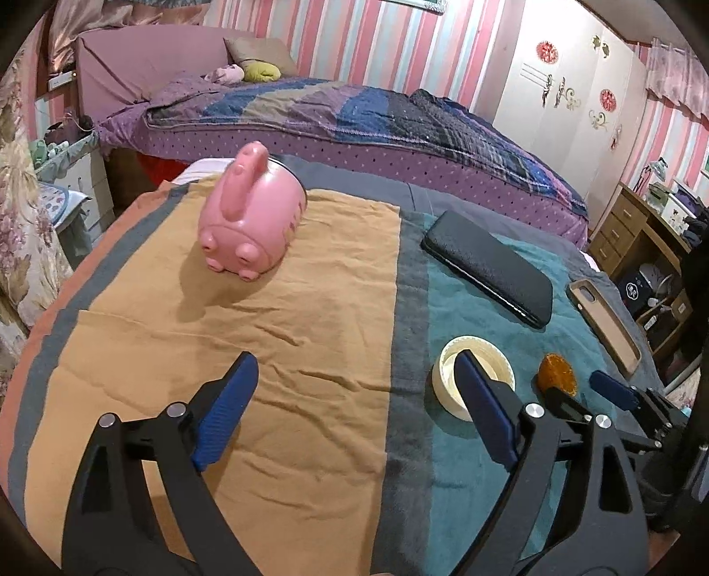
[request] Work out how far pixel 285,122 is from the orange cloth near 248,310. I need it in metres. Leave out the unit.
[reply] 0.717
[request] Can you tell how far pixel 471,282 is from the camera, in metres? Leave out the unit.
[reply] 0.241
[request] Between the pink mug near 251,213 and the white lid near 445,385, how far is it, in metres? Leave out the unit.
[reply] 0.161
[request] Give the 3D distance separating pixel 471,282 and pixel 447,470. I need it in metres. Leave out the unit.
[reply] 0.169
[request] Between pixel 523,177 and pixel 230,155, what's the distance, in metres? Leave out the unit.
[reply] 0.934
